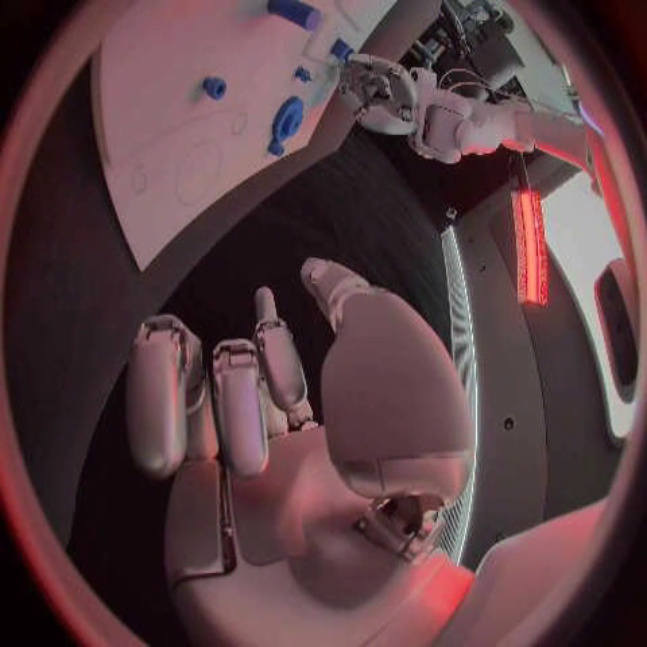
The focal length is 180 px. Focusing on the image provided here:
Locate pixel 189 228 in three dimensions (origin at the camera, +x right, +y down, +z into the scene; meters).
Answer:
(-0.190, -0.109, 0.211)

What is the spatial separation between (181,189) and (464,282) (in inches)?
107.74

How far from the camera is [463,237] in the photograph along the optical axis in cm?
210.7

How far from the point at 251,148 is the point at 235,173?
0.115ft

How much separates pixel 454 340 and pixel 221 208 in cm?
239.1

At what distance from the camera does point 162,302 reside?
8.57 inches

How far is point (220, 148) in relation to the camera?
146 mm

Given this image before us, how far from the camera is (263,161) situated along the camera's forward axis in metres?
0.245

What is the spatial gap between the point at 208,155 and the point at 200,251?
0.528ft

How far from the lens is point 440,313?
1.808 metres

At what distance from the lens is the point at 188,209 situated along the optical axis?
162mm

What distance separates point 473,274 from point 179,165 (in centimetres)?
271.5

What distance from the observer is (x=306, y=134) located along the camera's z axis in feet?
1.013

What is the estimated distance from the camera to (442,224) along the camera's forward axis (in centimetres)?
247.0

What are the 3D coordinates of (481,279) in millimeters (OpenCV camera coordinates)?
(1967, -410, 1653)

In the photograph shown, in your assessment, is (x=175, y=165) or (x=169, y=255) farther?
(x=169, y=255)

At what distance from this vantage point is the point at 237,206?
0.988 ft

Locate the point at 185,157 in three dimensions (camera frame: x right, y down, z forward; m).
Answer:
(-0.122, -0.120, 0.112)

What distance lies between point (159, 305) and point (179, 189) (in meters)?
0.160
